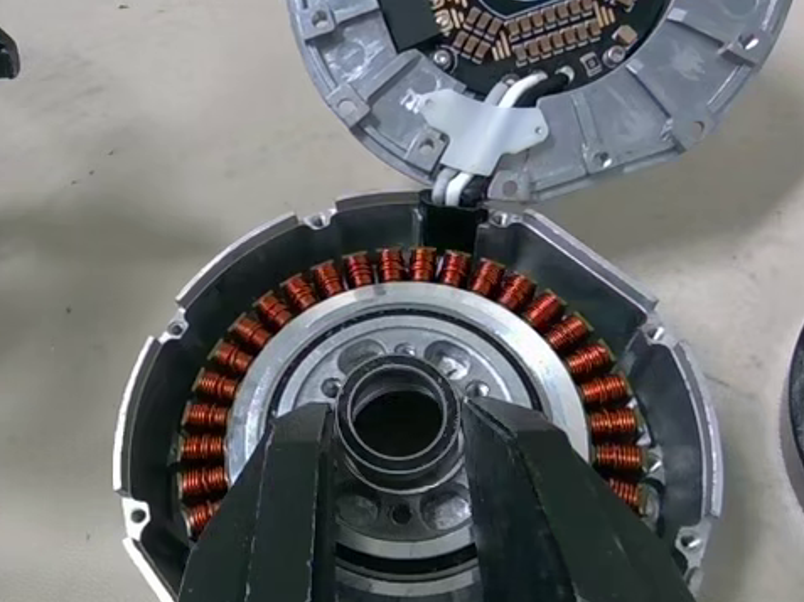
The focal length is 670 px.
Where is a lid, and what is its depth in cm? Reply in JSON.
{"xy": [432, 46], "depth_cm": 12.7}
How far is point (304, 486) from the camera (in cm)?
7.2
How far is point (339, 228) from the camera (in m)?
0.128
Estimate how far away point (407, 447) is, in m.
0.110
